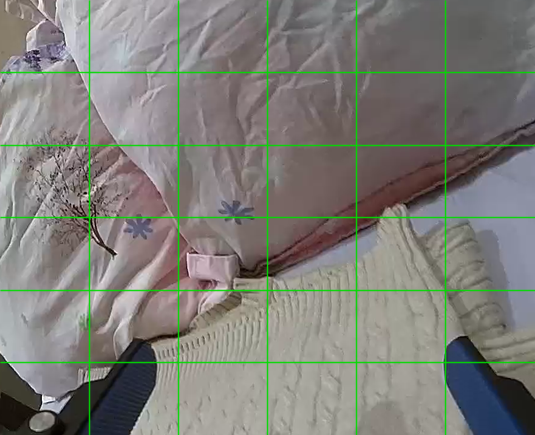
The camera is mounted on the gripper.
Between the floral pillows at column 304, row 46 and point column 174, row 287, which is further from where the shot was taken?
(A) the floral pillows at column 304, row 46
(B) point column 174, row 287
B
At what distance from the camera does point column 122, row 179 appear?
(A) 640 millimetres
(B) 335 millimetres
B
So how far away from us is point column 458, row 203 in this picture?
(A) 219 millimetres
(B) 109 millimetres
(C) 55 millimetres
A
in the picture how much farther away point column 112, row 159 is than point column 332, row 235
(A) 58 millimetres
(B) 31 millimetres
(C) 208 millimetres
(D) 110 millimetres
A
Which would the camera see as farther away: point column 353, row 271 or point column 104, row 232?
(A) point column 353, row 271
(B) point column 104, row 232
B
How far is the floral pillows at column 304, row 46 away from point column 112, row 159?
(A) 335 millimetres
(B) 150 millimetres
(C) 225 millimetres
C
